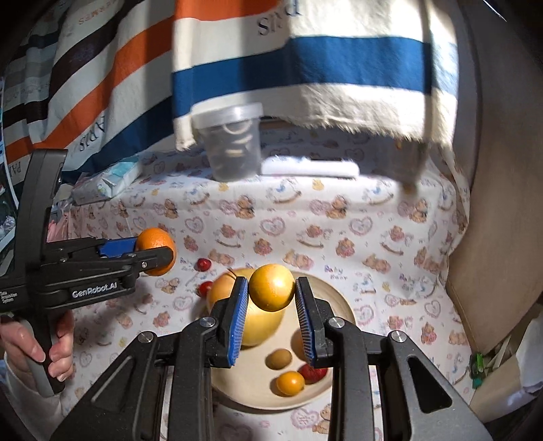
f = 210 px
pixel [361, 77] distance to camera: 6.3 inches
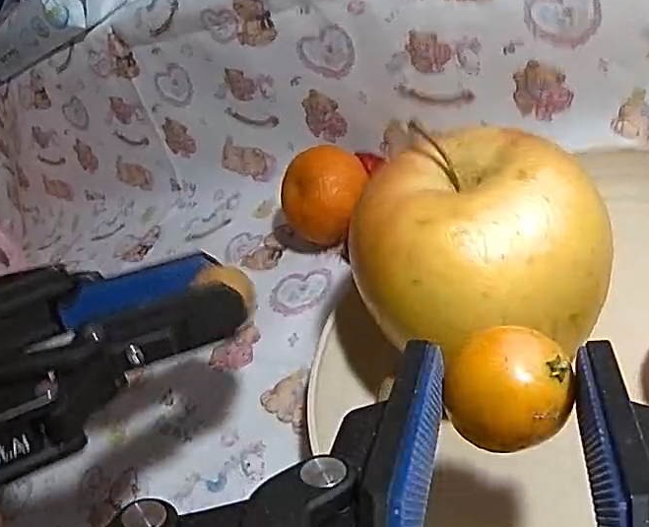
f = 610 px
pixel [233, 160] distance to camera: 16.3 inches
